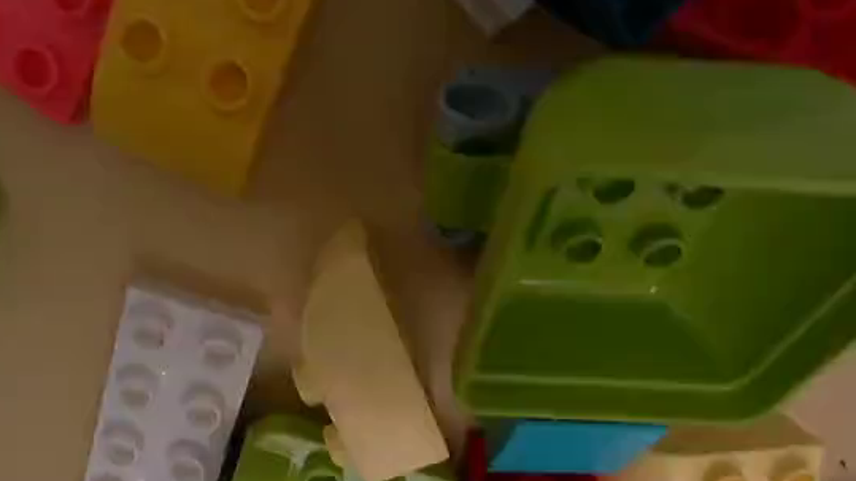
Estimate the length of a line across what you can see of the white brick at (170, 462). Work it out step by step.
True span ~ 3.2 cm
Edge pixels: (92, 444), (217, 473)
Span in pixels = sqrt((217 - 92)**2 + (473 - 444)**2) = 128 px
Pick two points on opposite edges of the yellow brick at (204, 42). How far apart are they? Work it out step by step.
True span ~ 3.3 cm
Edge pixels: (111, 11), (289, 71)
Span in pixels = sqrt((289 - 111)**2 + (71 - 11)**2) = 188 px
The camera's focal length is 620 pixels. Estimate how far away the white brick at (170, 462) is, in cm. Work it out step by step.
Depth = focal length * true span / span in pixels = 620 * 3.2 / 128 = 15.5 cm
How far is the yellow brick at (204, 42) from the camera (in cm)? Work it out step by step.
Depth = focal length * true span / span in pixels = 620 * 3.3 / 188 = 10.9 cm
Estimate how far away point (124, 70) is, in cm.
11.3
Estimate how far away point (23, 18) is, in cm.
11.6
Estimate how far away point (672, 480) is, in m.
0.150
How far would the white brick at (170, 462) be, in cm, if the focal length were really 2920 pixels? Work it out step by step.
Depth = focal length * true span / span in pixels = 2920 * 3.2 / 128 = 73.0 cm
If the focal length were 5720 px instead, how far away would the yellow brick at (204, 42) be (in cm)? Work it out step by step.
Depth = focal length * true span / span in pixels = 5720 * 3.3 / 188 = 100.4 cm
